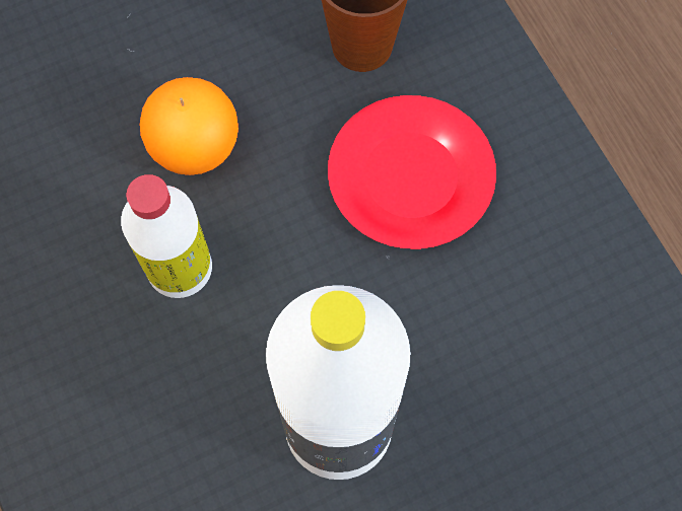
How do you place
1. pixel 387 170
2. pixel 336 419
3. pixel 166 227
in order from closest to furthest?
pixel 336 419 < pixel 166 227 < pixel 387 170

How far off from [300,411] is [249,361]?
25.8 cm

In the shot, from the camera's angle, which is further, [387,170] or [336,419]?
[387,170]

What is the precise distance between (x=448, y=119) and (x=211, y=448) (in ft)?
1.169

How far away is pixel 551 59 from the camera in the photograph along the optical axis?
5.915 ft

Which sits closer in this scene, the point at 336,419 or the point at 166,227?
the point at 336,419

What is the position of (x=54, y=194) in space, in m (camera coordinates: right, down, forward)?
(-0.255, -0.055, 0.923)

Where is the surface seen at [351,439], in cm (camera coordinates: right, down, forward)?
(0.7, 11.8, 66.9)

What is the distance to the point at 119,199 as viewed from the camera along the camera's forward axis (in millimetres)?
921

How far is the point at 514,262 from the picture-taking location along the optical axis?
0.901 m

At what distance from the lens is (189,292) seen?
0.883m

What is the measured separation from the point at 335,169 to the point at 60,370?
11.45 inches

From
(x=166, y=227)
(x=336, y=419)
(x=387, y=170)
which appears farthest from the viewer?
(x=387, y=170)

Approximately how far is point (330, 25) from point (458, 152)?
0.159 m

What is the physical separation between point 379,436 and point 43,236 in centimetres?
37.7

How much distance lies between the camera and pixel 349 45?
91.5cm

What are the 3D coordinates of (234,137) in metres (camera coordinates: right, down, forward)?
(-0.091, -0.102, 0.896)

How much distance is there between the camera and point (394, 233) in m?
0.897

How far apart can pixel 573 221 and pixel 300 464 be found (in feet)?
1.044

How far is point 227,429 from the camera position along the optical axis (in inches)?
33.52

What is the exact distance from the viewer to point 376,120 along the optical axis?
93.5 cm

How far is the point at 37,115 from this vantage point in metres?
0.950
